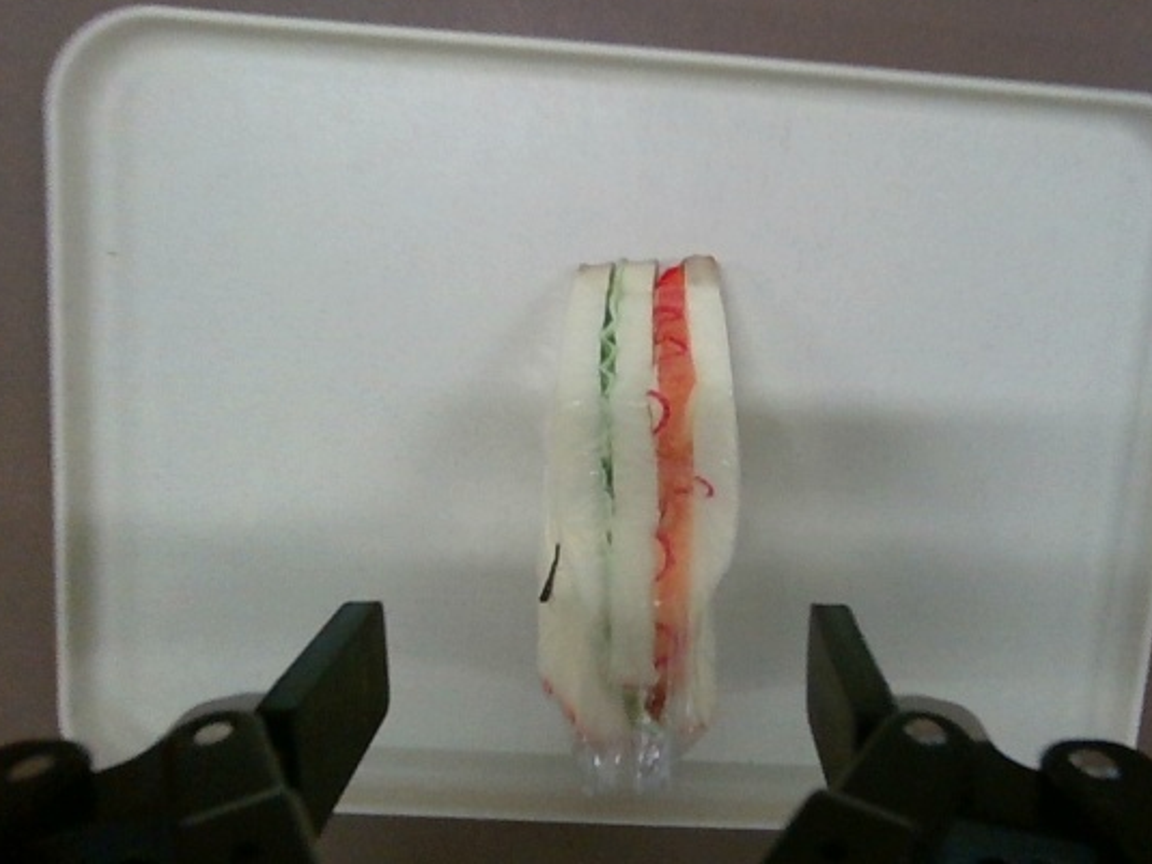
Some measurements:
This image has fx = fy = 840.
Q1. Choose which is longer in real life, the sandwich or the tray located at (x=250, y=259).
A1. tray

Q2. The sandwich stays where it is. Does the tray located at (x=250, y=259) need to be moved left or right to reach it?
A2. right

Q3. If someone slid the tray located at (x=250, y=259) over to the sandwich, would it travel up or down in the frame?
A3. down

